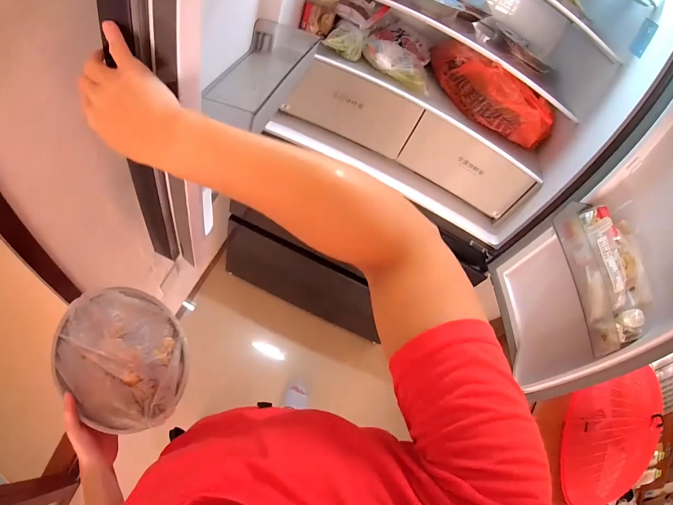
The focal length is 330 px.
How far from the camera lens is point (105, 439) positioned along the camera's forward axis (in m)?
0.323

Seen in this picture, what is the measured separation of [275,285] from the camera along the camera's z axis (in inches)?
52.94

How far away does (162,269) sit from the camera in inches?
34.45

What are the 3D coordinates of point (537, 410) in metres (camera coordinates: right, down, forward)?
(0.557, 0.411, 0.695)

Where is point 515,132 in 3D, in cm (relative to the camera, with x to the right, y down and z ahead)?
(42.9, -26.9, 66.0)

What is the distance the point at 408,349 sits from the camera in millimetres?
221

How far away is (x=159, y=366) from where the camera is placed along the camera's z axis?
0.363 metres

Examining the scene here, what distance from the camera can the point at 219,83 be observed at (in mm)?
439

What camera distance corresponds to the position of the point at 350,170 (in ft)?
0.797

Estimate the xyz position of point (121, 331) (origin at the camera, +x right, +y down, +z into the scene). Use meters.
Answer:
(-0.275, 0.107, 0.358)

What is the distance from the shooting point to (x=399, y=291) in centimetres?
23.4

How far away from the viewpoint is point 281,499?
0.176 metres

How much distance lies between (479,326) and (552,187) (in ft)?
2.169

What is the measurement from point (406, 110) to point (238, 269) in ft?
3.058
